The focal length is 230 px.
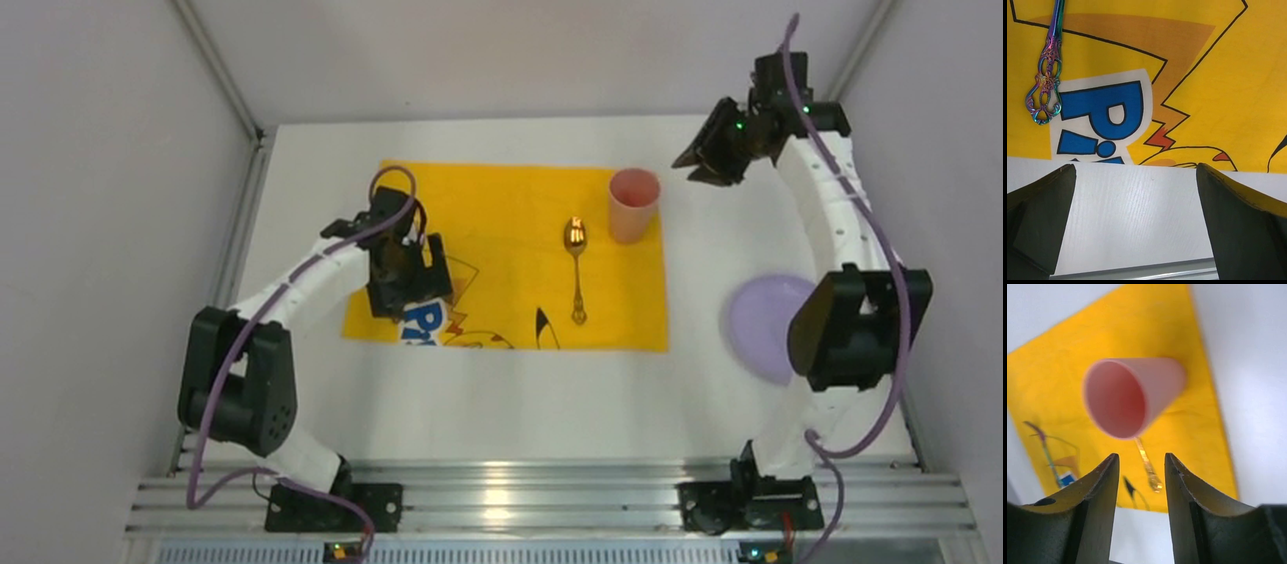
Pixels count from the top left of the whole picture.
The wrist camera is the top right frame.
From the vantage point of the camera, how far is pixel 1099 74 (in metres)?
0.17

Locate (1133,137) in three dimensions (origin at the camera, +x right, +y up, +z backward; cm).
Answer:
(-1.2, 0.2, -20.2)

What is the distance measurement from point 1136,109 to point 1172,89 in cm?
3.3

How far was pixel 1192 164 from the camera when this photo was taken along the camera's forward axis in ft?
0.78

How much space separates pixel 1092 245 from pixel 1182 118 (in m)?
0.19

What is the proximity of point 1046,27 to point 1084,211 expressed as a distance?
17.8 cm

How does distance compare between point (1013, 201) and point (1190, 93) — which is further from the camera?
point (1190, 93)

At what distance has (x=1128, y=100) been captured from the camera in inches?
7.16

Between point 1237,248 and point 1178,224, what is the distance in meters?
0.21

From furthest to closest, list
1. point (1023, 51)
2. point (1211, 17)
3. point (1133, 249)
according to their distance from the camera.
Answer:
point (1133, 249), point (1211, 17), point (1023, 51)

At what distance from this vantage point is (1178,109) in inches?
7.80

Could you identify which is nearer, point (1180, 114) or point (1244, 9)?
point (1244, 9)

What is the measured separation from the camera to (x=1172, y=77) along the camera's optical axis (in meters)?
0.18

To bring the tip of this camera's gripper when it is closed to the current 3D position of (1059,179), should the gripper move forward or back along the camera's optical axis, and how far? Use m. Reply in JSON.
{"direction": "back", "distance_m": 0.034}

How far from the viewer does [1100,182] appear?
0.22m

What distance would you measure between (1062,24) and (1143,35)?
2.11 inches

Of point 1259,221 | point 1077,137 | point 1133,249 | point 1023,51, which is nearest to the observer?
point 1259,221

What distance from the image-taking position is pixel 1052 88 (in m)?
0.16

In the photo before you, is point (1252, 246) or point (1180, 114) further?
point (1180, 114)

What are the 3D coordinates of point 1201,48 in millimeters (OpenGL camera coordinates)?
(40, 69, -173)

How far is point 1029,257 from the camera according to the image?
0.08m

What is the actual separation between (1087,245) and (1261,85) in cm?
25.7

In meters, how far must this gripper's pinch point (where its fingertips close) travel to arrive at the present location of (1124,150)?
0.06

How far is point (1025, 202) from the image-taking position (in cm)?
8.2

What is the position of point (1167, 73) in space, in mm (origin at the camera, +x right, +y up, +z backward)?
(16, 52, -177)

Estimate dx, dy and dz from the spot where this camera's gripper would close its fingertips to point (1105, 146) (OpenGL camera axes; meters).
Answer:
(-0.029, 0.013, -0.051)

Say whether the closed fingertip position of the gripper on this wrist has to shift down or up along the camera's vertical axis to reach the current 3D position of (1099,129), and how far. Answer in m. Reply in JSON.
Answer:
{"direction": "up", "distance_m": 0.028}
